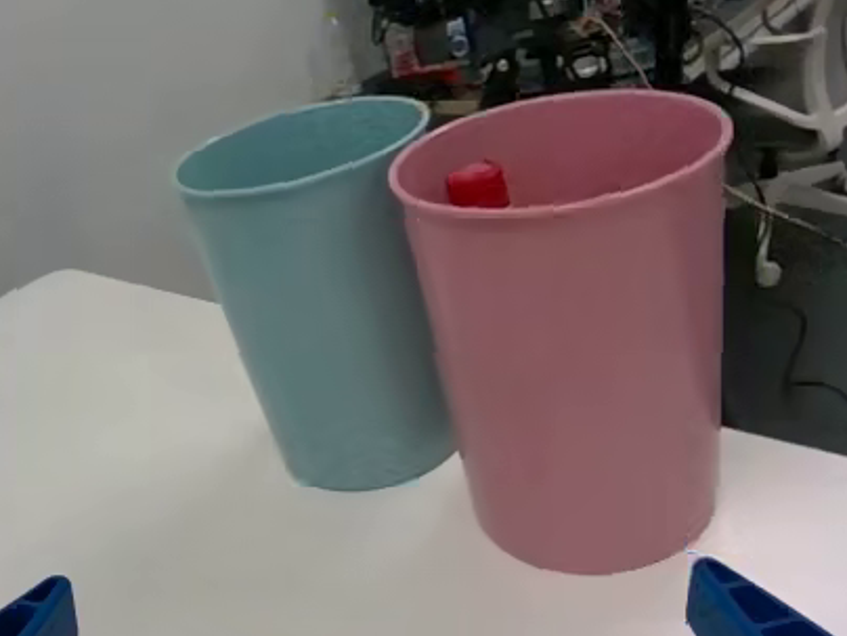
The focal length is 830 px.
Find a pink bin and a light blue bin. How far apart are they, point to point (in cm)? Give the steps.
Pink bin: pixel (579, 355), depth ≈ 37.4 cm
Light blue bin: pixel (307, 248), depth ≈ 45.6 cm
Gap across the image ≈ 14.3 cm
Depth gap = 45.6 - 37.4 = 8.2 cm
Distance = √(gap across the image² + depth gap²) = √(14.3² + 8.2²) = 16.5 cm
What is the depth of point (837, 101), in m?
2.12
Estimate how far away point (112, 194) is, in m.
1.65
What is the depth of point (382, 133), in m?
0.56
